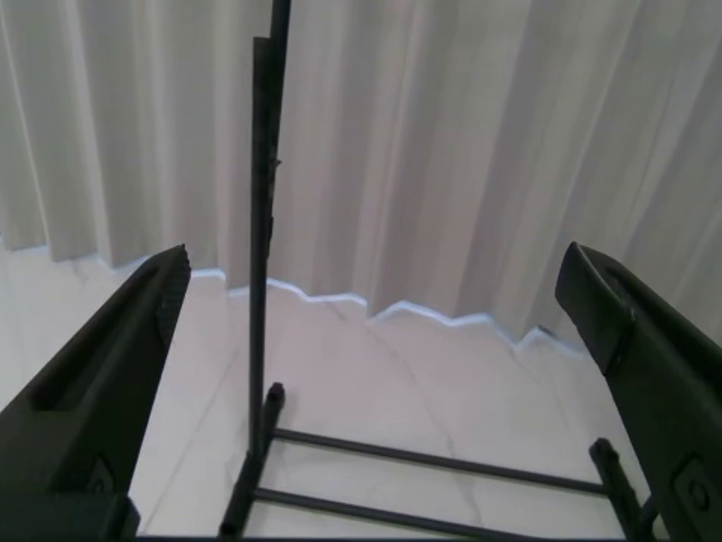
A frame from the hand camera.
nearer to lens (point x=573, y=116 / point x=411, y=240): Point x=573, y=116.
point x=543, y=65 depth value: 111 cm.
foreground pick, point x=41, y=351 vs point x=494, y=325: Point x=41, y=351.
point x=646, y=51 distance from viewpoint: 107 cm.
